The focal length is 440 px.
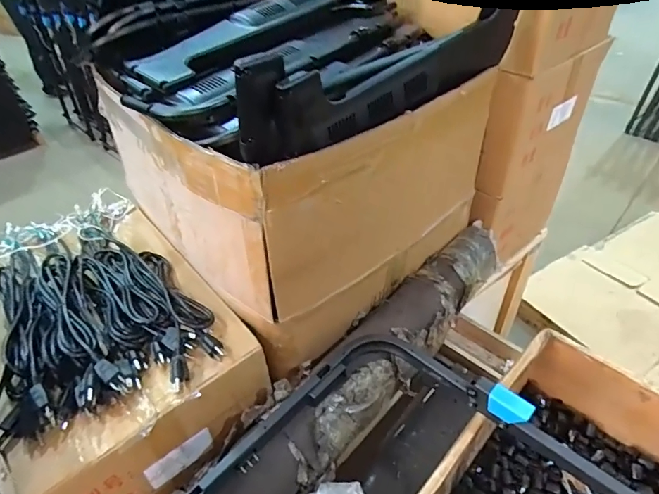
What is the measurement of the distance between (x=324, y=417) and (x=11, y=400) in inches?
17.27

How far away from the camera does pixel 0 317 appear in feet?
2.388

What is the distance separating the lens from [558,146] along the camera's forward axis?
1026 millimetres

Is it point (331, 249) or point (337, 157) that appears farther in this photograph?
point (331, 249)

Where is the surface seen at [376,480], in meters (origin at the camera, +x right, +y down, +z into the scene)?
(0.093, 0.463, 0.871)

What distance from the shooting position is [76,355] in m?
0.639

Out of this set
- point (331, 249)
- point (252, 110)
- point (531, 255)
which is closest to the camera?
point (252, 110)

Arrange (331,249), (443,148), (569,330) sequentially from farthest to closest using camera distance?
(569,330), (443,148), (331,249)

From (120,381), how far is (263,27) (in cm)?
57.3

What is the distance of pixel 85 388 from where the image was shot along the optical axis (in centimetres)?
58.3

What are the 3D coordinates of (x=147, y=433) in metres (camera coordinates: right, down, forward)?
(-0.238, 0.244, 0.577)

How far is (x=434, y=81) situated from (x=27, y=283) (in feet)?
2.359

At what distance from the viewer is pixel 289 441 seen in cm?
62.9

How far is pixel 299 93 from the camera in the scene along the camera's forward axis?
468 millimetres

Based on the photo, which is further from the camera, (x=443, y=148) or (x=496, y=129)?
(x=496, y=129)

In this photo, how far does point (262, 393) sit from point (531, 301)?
1374 millimetres

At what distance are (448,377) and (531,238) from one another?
0.706m

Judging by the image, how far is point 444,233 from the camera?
906mm

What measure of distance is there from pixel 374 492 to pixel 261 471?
368mm

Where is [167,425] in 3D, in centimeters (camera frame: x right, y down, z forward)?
(-22.1, 24.4, 60.4)

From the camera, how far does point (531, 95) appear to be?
31.15 inches

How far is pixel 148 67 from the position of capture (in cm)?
61.9
